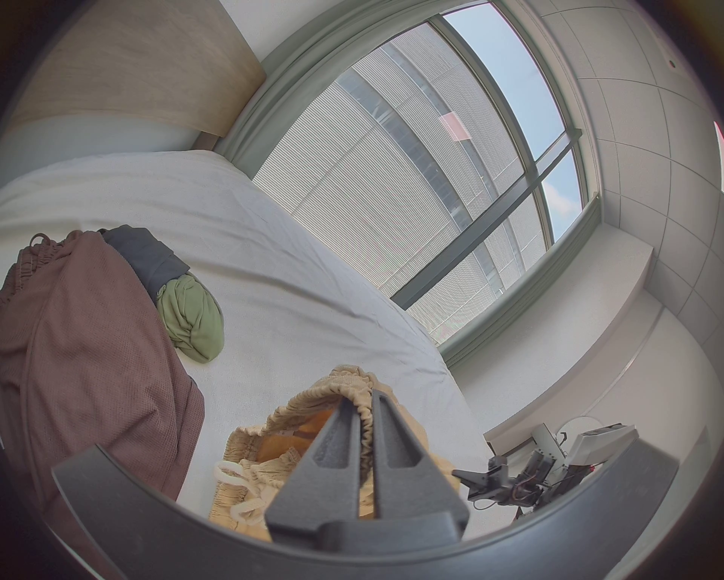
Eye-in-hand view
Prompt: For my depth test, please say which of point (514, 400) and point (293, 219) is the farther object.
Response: point (514, 400)

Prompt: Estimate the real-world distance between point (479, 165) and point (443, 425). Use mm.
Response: 1623

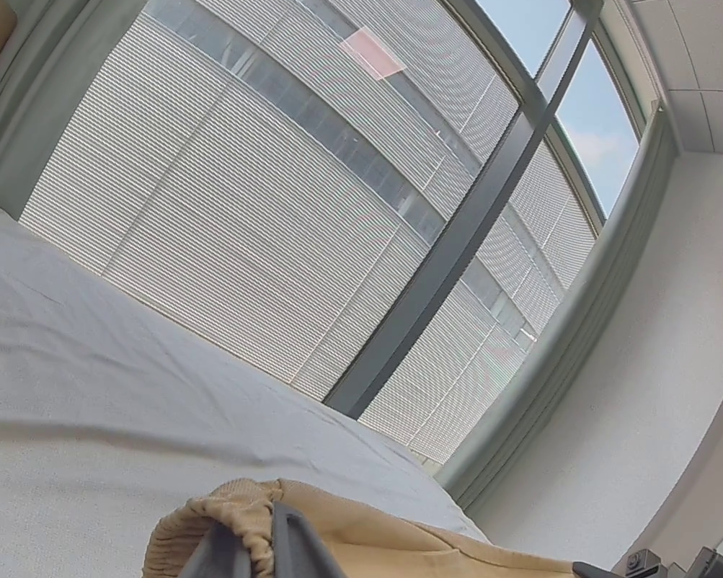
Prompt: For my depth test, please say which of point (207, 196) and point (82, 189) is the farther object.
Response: point (207, 196)

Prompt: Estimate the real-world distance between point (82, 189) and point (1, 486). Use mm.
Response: 975

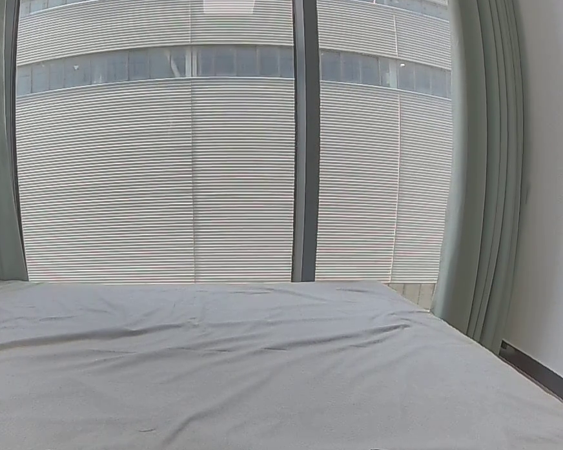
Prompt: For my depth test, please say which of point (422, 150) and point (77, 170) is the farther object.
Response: point (422, 150)

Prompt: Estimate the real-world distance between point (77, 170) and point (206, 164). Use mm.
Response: 616

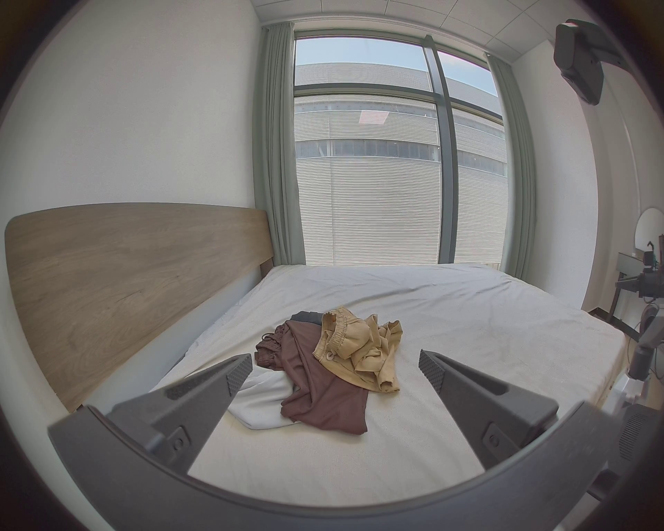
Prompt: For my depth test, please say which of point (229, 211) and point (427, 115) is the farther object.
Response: point (427, 115)

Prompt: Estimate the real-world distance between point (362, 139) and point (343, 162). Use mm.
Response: 283

